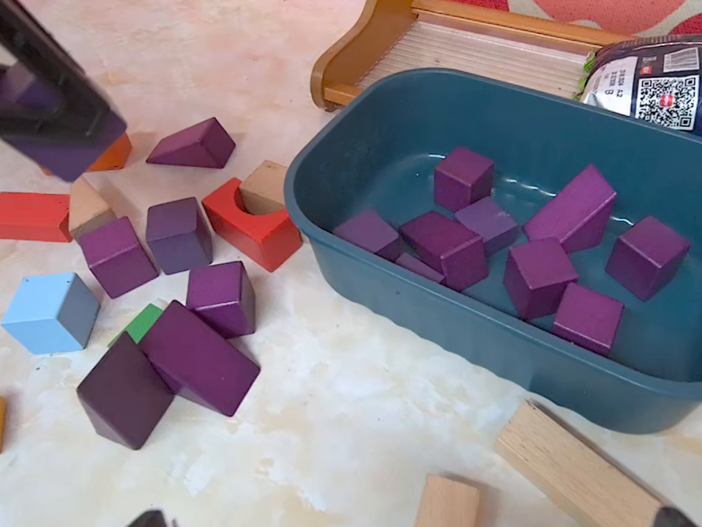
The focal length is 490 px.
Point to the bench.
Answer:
(344, 429)

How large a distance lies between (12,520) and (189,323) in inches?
4.32

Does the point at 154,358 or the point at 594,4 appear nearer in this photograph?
the point at 154,358

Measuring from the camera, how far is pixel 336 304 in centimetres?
30.2

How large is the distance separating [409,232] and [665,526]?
24.1cm

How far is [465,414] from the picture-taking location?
0.815 ft

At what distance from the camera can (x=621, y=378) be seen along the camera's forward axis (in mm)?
180

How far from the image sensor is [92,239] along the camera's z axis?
31.5 cm

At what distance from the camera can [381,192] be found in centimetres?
35.1

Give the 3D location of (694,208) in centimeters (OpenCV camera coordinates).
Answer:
(20.6, -3.1, 27.4)

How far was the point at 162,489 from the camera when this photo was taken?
245 mm

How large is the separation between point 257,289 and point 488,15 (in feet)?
1.12

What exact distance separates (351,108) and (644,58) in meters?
0.20

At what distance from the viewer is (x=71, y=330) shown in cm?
29.2

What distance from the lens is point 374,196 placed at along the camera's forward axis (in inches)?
13.73

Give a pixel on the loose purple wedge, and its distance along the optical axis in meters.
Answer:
(191, 144), 0.384 meters

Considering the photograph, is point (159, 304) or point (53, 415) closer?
point (53, 415)

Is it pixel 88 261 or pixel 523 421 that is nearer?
pixel 523 421

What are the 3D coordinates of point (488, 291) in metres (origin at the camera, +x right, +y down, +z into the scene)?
(0.084, 0.015, 0.288)
